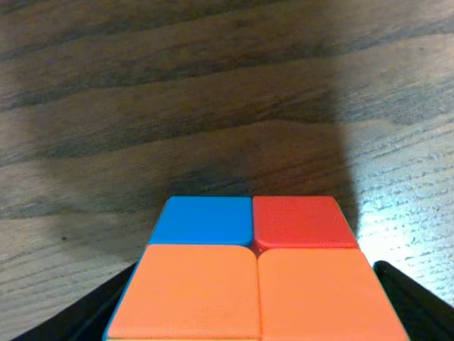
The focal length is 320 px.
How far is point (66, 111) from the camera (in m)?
0.085
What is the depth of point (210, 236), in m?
0.073
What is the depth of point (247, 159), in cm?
9.2
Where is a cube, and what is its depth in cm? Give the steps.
Pixel: (323, 297)
Endpoints: (260, 294), (385, 294)
Size in pixels = 385 - 260 = 125 px
Physical size ≈ 2.4 cm
Distance = focal length × physical size / size in pixels = 320 × 2.4 / 125 = 6.1 cm
